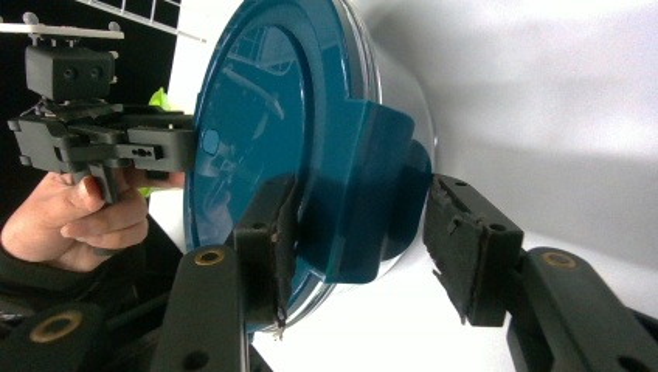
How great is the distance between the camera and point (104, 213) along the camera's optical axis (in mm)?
250

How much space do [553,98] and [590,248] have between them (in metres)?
0.050

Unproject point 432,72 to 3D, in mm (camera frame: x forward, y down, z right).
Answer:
(151, -51, 47)

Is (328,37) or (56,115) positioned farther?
(56,115)

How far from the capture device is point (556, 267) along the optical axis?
62 millimetres

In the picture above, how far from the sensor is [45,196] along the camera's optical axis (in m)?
0.256

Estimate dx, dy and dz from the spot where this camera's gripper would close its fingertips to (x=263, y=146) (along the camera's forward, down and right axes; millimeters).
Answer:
(7, -20, -32)

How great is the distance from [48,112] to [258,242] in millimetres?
235

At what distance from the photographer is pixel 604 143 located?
0.328 ft

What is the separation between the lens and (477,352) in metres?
0.123

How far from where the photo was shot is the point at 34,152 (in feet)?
0.678

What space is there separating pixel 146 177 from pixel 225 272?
24.1 cm

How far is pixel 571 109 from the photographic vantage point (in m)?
0.108

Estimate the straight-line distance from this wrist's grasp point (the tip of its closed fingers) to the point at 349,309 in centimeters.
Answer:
8.8

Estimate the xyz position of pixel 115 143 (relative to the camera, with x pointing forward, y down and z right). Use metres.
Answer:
(0.196, -0.025, -0.124)

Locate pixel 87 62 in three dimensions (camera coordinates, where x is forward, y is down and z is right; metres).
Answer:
(0.231, -0.085, -0.167)

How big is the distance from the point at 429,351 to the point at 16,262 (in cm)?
34.5

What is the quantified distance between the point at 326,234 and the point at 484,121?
0.286 feet

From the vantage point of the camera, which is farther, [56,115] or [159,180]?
[159,180]

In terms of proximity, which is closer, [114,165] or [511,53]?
[511,53]

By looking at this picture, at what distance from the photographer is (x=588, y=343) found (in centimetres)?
4.7

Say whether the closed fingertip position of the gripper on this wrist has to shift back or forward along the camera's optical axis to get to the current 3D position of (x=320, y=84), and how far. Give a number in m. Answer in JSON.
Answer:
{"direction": "back", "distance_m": 0.023}

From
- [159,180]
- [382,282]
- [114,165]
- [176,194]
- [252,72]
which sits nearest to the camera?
[252,72]

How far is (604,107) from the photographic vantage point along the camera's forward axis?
0.101 meters

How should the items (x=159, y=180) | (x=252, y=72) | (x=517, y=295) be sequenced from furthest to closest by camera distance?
(x=159, y=180) → (x=252, y=72) → (x=517, y=295)

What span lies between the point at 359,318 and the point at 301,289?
8.9 centimetres

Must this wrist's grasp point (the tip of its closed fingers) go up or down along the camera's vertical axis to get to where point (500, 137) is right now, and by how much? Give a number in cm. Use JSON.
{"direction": "up", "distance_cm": 2.5}
